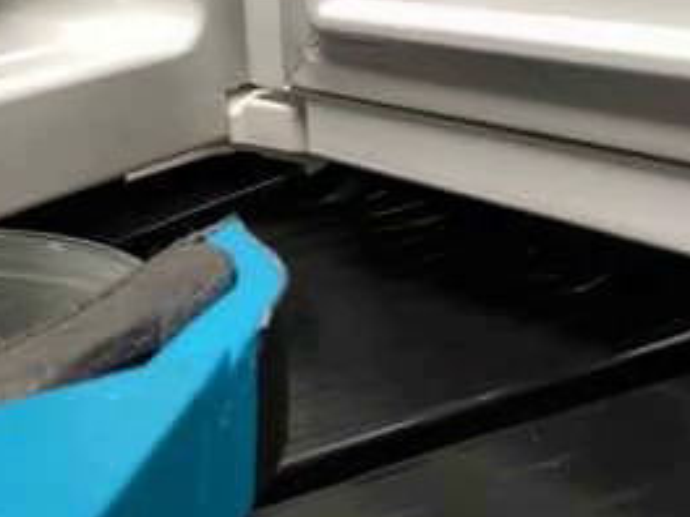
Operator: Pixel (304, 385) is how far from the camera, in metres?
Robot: I'd say 0.288 metres.
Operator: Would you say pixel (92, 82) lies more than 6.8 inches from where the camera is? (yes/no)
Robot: Yes.
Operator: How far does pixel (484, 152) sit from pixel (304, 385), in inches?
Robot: approx 2.8 inches
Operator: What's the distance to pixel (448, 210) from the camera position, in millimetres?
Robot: Looks like 395 millimetres.
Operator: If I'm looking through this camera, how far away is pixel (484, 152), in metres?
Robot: Pixel (484, 152) sits about 0.287 metres away.
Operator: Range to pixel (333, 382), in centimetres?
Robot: The camera is 28.8 centimetres from pixel (333, 382).
